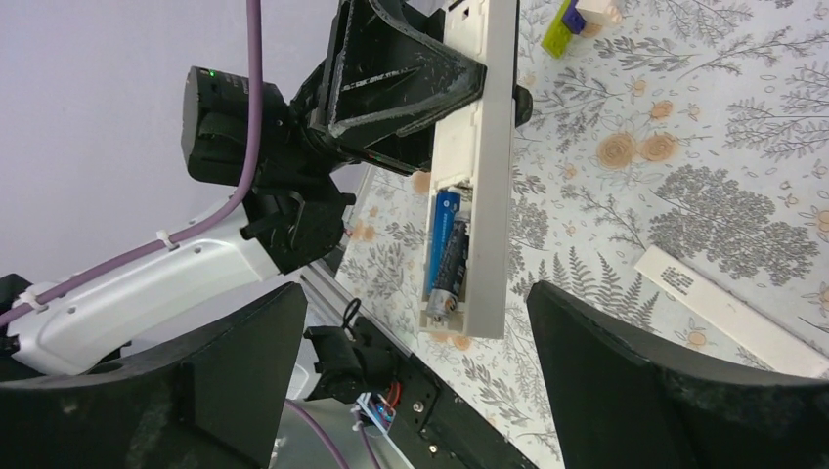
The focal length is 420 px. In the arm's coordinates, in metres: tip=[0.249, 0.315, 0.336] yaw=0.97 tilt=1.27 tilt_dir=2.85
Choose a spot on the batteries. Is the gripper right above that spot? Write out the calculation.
Batteries: at (442, 244)
Spot straight below the gripper: (437, 294)
Offset right in the image ≈ -0.001 m
Offset up in the image ≈ 0.020 m
Image right, in the arm's axes = (cos(yaw), sin(yaw)) = (cos(0.97), sin(0.97)) = (0.565, 0.825)
Image up, in the arm's axes = (-sin(yaw), cos(yaw)) = (-0.825, 0.565)
Move = offset right * image right + offset up * image up = -0.001 * (0.565, 0.825) + 0.020 * (-0.825, 0.565) = (-0.017, 0.010) m
New position = tip + move = (0.249, 0.315) + (-0.017, 0.010) = (0.232, 0.325) m
Distance to move = sqrt((-0.017)^2 + 0.010^2) = 0.01972 m
Lined up (within 0.02 m)? 0.01972 < 0.02, so yes
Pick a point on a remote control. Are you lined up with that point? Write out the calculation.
Remote control: at (494, 147)
Spot straight below the gripper: (437, 294)
Offset right in the image ≈ 0.021 m
Offset up in the image ≈ 0.057 m
Image right, in the arm's axes = (cos(yaw), sin(yaw)) = (cos(0.97), sin(0.97)) = (0.565, 0.825)
Image up, in the arm's axes = (-sin(yaw), cos(yaw)) = (-0.825, 0.565)
Move = offset right * image right + offset up * image up = 0.021 * (0.565, 0.825) + 0.057 * (-0.825, 0.565) = (-0.035, 0.050) m
New position = tip + move = (0.249, 0.315) + (-0.035, 0.050) = (0.214, 0.365) m
Distance to move = sqrt((-0.035)^2 + 0.050^2) = 0.061 m
Lined up (within 0.02 m)? 0.061 >= 0.02, so no
